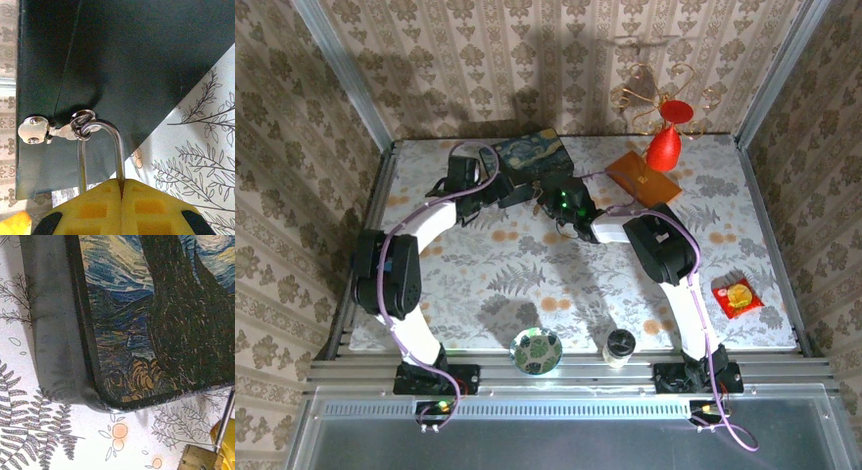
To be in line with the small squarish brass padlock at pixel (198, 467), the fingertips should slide 0.069m right.
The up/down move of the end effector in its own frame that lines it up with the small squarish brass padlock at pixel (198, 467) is 0.089m down.
